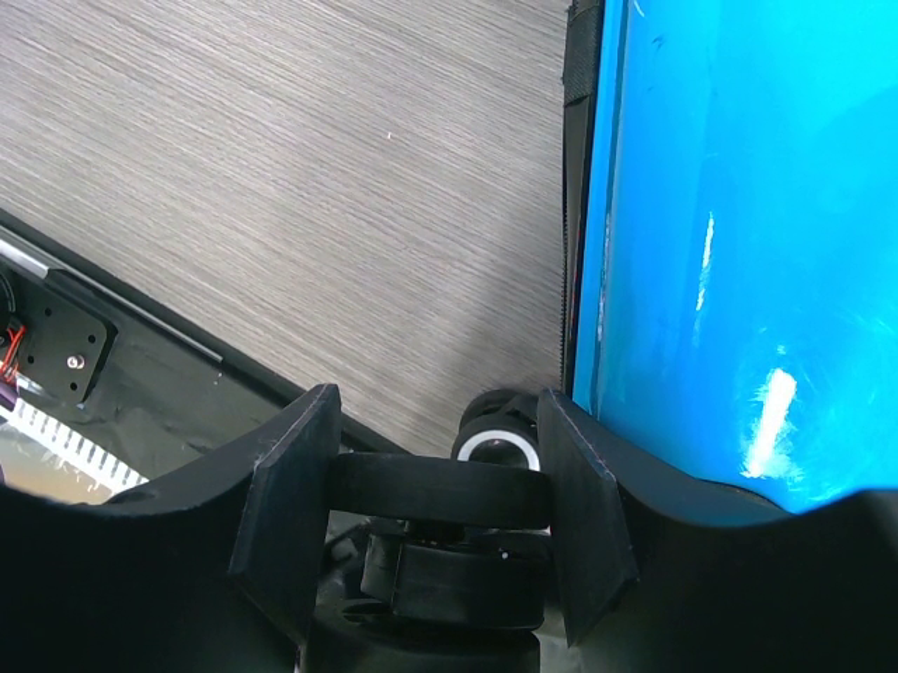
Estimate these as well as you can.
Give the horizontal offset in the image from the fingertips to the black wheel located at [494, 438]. right: 2.6 centimetres
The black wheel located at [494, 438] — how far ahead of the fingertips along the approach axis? 6.6 centimetres
